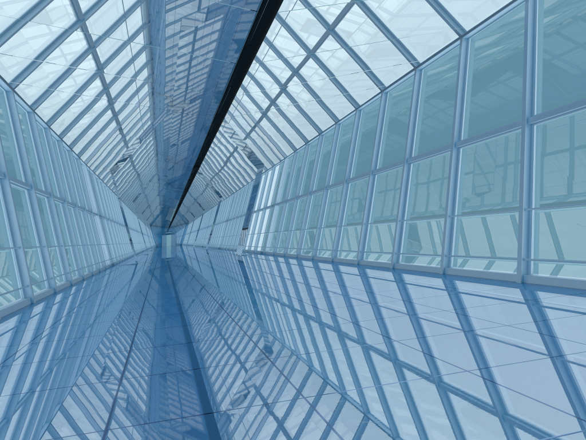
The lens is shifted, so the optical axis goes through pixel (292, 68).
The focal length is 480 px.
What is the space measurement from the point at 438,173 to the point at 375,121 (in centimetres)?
633

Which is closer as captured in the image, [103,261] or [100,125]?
[100,125]

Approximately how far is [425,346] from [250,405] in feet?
5.07

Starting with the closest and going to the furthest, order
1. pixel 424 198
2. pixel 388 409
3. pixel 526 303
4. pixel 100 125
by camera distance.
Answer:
pixel 388 409, pixel 526 303, pixel 100 125, pixel 424 198

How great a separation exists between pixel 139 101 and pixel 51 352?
7014 mm

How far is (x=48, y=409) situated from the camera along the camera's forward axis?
275 centimetres

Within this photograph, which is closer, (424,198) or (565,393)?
(565,393)

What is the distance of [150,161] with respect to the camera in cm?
1902

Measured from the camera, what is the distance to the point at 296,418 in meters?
2.34

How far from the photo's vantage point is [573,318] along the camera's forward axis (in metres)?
4.12

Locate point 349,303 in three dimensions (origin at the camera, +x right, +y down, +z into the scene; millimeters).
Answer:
(685, 2819, 5830)

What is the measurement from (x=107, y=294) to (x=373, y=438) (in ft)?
27.3

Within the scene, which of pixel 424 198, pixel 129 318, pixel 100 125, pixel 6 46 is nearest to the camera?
pixel 129 318

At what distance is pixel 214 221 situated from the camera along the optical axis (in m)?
42.0

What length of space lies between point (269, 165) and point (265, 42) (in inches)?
728

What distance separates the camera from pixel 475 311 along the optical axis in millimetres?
4741

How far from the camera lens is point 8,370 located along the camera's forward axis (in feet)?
12.2

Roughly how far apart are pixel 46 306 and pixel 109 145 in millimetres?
9295

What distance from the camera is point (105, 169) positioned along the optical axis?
75.2ft

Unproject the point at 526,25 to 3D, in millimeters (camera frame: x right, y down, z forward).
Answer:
(3878, -718, 8037)

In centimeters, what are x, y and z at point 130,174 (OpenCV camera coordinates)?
(-793, 516, 2368)

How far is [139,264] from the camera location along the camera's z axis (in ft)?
70.1

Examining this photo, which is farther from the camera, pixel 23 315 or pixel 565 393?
pixel 23 315
